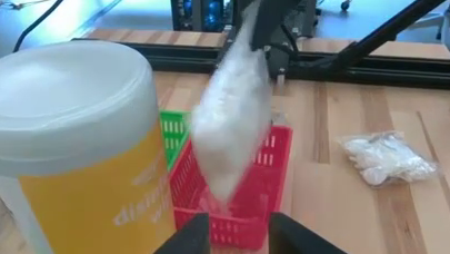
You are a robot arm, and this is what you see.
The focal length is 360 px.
Input: Tell me: left or right, which way does the green tray at (176, 133) have to move in this photo to be in line with the gripper?
Output: right
Input: Which way, up or down in the image, would the green tray at (176, 133) have to slide to end up at the red tray at (237, 220)?
Output: down
